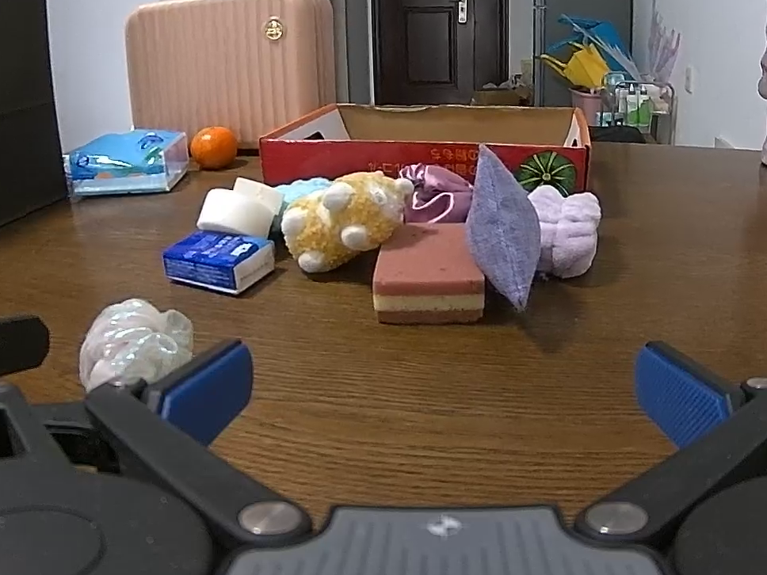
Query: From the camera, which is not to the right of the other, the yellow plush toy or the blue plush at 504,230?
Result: The yellow plush toy.
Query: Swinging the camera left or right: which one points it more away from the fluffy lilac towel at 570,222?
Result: Left.
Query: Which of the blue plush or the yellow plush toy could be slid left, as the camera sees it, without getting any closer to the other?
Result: The yellow plush toy.
